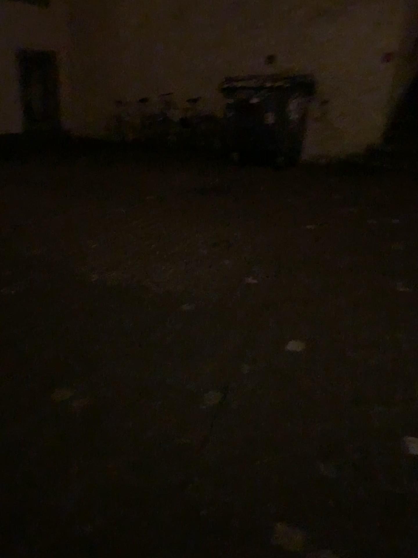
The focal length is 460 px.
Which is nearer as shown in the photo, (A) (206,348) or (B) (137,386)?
(B) (137,386)

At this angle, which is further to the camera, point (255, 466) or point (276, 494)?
point (255, 466)

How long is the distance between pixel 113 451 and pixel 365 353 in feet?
4.78

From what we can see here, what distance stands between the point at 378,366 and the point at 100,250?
2.53 metres

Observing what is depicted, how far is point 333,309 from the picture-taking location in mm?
3078

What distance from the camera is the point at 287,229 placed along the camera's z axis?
4.72 meters

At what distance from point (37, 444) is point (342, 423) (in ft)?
4.10

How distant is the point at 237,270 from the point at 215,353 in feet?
4.31

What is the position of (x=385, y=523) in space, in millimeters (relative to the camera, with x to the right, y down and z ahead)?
(586, 826, 1528)

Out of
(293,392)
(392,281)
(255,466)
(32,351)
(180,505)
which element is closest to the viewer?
(180,505)

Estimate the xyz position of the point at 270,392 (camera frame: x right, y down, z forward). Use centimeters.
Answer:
(29, 56, 215)

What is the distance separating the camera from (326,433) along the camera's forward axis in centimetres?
191

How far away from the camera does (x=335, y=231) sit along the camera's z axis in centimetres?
466

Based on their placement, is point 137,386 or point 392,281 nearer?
point 137,386

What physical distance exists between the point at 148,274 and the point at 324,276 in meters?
1.38

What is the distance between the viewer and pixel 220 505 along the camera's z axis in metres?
1.58

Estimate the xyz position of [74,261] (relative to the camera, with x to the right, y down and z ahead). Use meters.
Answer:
(-1.08, -0.09, 3.72)

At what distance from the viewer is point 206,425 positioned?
193 cm

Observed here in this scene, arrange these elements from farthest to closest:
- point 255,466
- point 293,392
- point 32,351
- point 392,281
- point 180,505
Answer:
point 392,281, point 32,351, point 293,392, point 255,466, point 180,505

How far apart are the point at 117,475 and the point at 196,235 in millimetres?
3041

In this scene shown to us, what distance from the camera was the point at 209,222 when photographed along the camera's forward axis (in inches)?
193

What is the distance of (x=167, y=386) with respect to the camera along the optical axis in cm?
218

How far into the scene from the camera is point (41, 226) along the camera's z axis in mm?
4574
